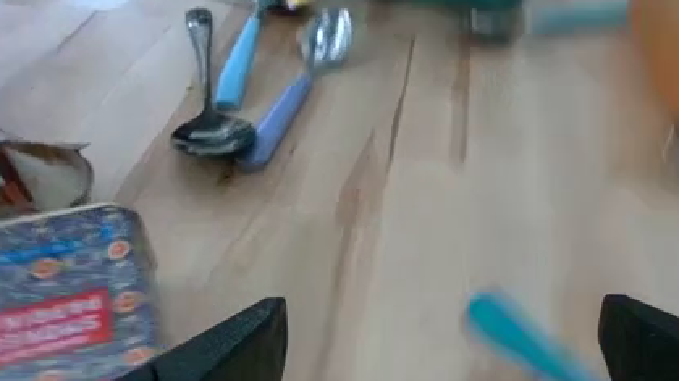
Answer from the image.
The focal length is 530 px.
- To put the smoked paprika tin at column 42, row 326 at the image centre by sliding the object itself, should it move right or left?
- right
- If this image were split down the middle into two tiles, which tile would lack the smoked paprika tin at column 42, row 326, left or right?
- right
